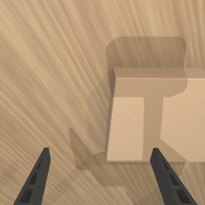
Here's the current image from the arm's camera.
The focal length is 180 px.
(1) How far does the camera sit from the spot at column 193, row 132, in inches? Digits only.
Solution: 7.6
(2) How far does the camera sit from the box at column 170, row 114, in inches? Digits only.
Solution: 6.9
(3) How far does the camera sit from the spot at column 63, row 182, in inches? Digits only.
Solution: 10.7
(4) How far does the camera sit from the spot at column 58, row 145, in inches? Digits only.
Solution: 8.8
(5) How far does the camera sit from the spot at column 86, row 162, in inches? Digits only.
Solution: 9.7
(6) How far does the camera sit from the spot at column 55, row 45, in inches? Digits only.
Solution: 6.0
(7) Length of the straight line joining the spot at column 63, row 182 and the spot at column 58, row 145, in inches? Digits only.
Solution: 3.4
